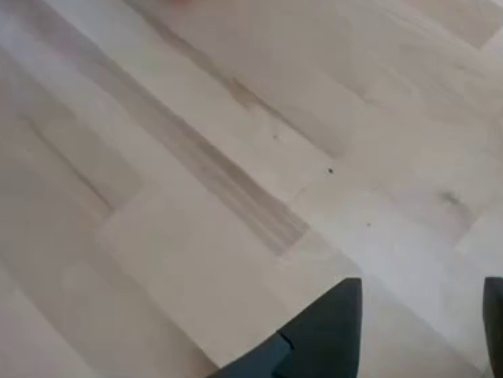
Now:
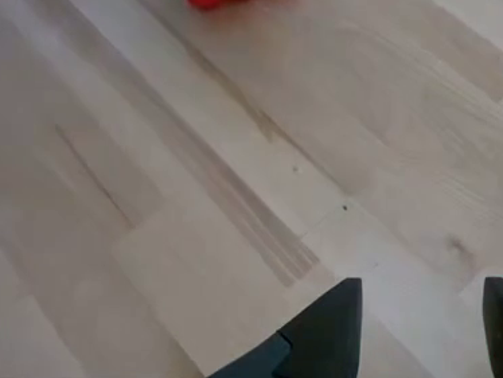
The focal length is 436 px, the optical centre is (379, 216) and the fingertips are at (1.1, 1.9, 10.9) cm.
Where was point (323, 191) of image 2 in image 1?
[306, 156]
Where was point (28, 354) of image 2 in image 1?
[26, 350]
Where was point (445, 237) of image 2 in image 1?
[436, 190]
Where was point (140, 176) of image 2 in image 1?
[117, 159]
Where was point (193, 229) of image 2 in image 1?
[177, 208]
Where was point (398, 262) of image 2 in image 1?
[390, 221]
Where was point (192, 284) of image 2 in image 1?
[183, 264]
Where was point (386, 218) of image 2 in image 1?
[374, 177]
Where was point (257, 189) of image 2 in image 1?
[238, 160]
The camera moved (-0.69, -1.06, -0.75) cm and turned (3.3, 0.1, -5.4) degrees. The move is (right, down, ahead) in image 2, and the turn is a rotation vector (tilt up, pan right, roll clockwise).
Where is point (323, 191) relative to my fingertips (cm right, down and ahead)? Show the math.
Same point in image 1: (306, 156)
Lens distortion: small
With the camera's turn undone = (306, 156) rotated by (-3.3, -0.1, 5.4) degrees = (310, 175)
Shift in y = 175 - 191 = -16 px
Pixels from centre = 175 - 216 = -41 px
Depth = (focal length * move down - pixels from centre * move ahead) / shift = (436 * (-1.06) - (-41) * (-0.75)) / (-16) = (-462.16 - 30.75) / (-16) = -492.91 / (-16) = 30.8 cm
Right of the camera = (x - centre x) * depth / focal length = (323 - 379) * 30.8 / 436 = -4.0 cm
Down from the camera = (y - centre y) * depth / focal length = (191 - 216) * 30.8 / 436 = -1.8 cm
Offset = (right, down, depth) - fingertips = (-4.0, -1.8, 30.8) - (1.1, 1.9, 10.9) = (-5.1, -3.7, 19.9) cm
Between the fingers? no
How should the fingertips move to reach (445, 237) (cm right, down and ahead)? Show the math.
Same point in image 1: (436, 190)
Lens distortion: small
With the camera's turn undone = (436, 190) rotated by (-3.3, -0.1, 5.4) degrees = (436, 221)
Shift in y = 221 - 237 = -16 px
Pixels from centre = 221 - 216 = 5 px
Depth = (focal length * move down - pixels from centre * move ahead) / shift = (436 * (-1.06) - 5 * (-0.75)) / (-16) = (-462.16 - (-3.75)) / (-16) = -458.41 / (-16) = 28.7 cm
Right of the camera = (x - centre x) * depth / focal length = (445 - 379) * 28.7 / 436 = 4.3 cm
Down from the camera = (y - centre y) * depth / focal length = (237 - 216) * 28.7 / 436 = 1.4 cm
Offset = (right, down, depth) - fingertips = (4.3, 1.4, 28.7) - (1.1, 1.9, 10.9) = (3.2, -0.5, 17.8) cm
Between the fingers? no
